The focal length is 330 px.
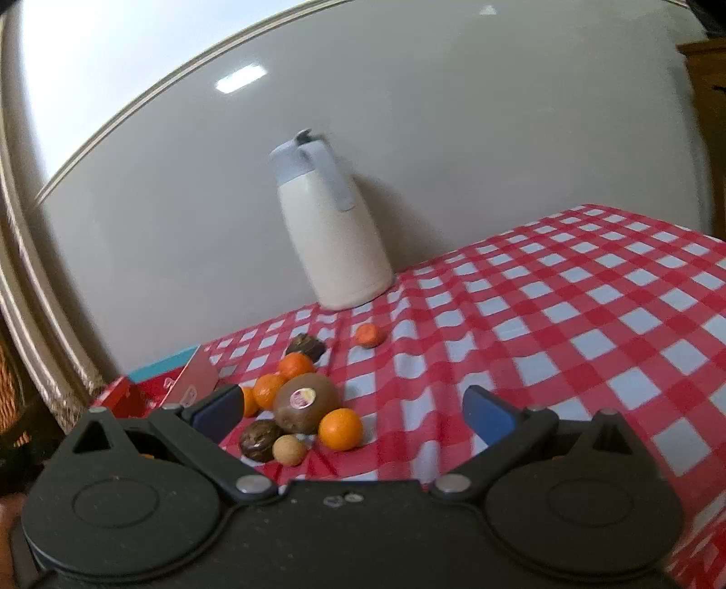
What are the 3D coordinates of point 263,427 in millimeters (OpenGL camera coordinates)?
(-74, -99, -259)

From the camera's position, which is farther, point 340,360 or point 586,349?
point 340,360

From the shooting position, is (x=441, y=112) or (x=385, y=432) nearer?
(x=385, y=432)

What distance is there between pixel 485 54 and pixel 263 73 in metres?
0.40

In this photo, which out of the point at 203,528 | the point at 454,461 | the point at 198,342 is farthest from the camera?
the point at 198,342

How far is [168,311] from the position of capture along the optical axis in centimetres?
64.5

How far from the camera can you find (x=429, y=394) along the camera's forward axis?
243mm

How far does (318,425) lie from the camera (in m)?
0.25

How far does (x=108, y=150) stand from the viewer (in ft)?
1.71

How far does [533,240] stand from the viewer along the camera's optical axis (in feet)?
1.48

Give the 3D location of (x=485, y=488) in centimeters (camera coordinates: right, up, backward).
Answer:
(2.5, -3.5, -5.5)

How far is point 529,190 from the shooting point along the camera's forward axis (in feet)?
1.75

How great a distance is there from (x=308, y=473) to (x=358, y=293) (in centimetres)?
30.0

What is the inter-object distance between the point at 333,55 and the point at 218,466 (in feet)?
2.03

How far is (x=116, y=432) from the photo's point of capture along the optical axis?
6.5 centimetres

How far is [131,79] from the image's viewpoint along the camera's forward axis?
0.48m

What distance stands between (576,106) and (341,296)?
587mm

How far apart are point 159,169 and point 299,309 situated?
39.6 centimetres

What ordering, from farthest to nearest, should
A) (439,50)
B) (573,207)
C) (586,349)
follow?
1. (573,207)
2. (439,50)
3. (586,349)

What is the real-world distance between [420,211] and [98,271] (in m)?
0.72

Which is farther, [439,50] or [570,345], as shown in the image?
[439,50]

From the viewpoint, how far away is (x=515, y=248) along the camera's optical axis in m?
0.45

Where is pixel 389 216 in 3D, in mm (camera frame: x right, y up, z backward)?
(61, 157, -565)
